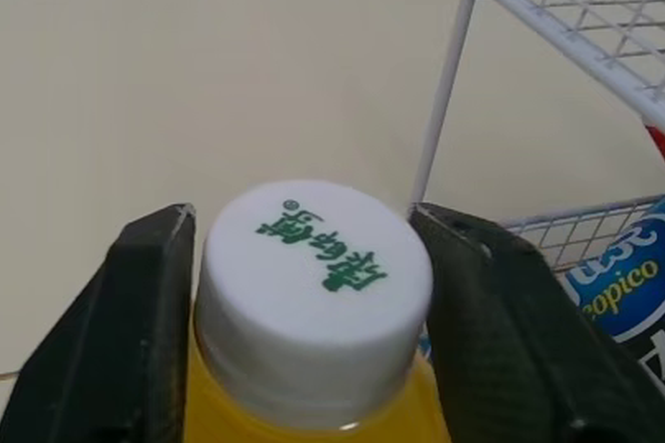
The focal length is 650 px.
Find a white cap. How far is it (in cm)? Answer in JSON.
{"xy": [318, 277], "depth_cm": 7.7}
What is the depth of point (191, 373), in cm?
8.7
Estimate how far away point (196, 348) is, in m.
0.085
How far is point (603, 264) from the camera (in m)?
0.190
